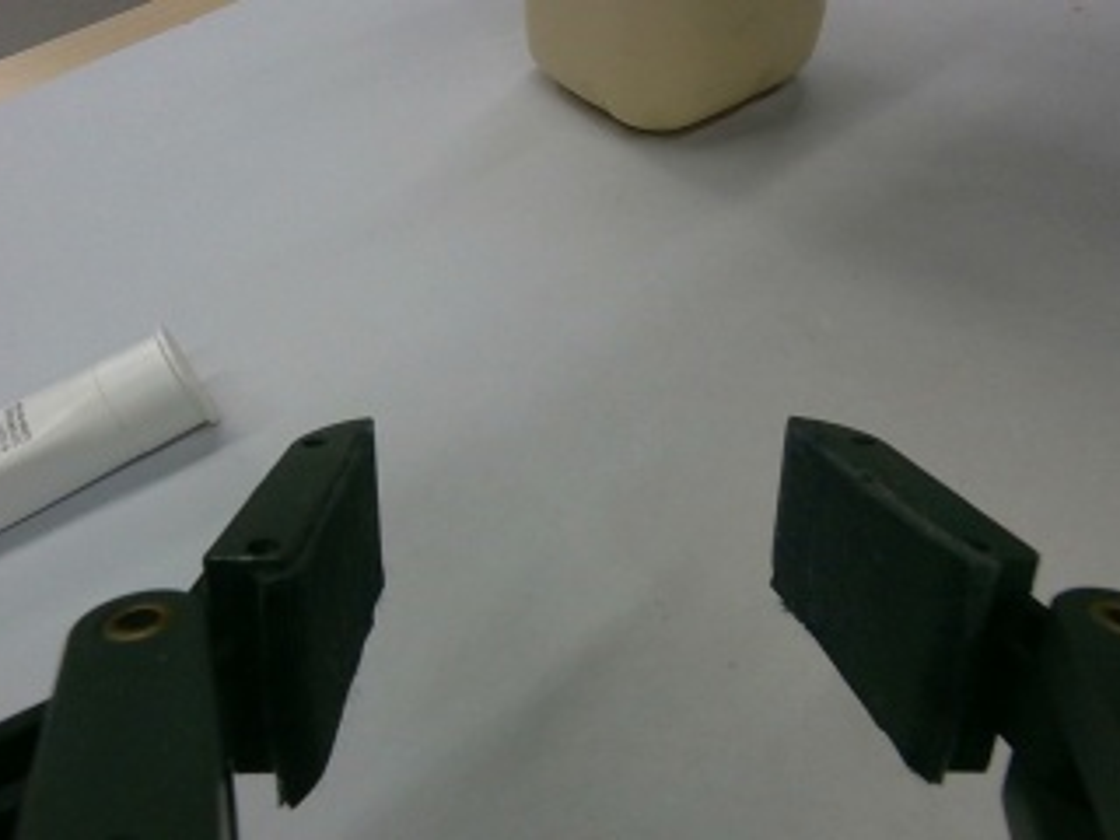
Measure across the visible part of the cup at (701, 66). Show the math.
Actual span ≈ 9.2 cm
Endpoints: (537, 66), (803, 66)
Apparent span = 803 - 537 = 266 px
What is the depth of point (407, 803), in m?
0.137
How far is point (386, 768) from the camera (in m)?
0.141
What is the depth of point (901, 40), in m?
0.286
